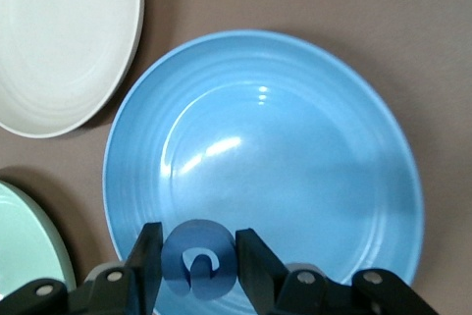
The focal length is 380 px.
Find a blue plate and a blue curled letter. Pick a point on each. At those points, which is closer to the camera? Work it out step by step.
Blue plate: at (248, 129), depth ≈ 24.3 cm
Blue curled letter: at (209, 284), depth ≈ 14.2 cm
Comparison: 14.2 < 24.3
Answer: blue curled letter
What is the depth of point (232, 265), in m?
0.142
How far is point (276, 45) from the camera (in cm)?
21.7
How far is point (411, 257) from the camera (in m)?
0.189
